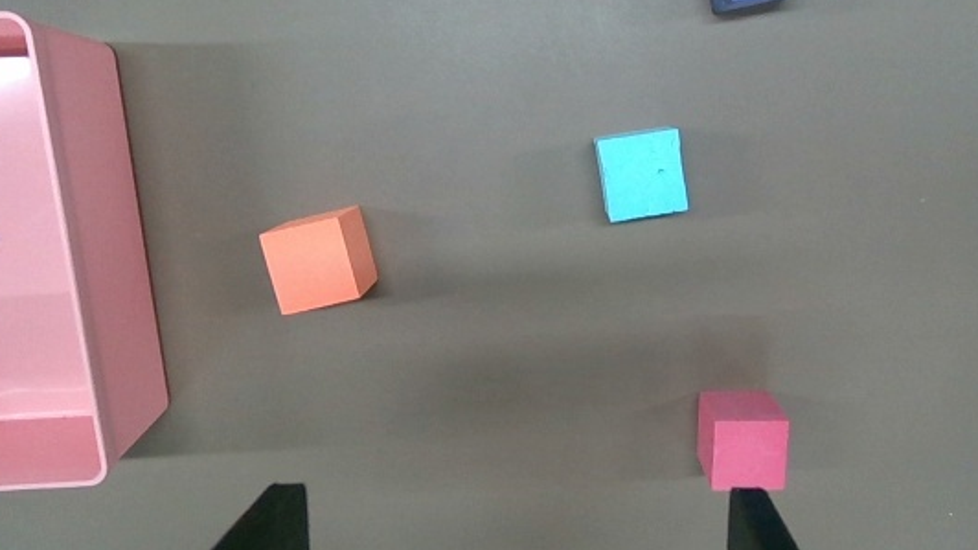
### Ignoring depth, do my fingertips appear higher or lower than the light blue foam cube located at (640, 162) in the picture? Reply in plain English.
In the picture, the fingertips appear lower than the light blue foam cube located at (640, 162).

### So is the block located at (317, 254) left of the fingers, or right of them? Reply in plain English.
Pretty sure it's left.

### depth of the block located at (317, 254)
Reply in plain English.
Roughly 20.3 inches.

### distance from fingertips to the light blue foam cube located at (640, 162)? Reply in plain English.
It measures 14.5 inches.

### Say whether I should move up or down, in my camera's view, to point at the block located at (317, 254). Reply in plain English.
It has to go up to point at the block located at (317, 254).

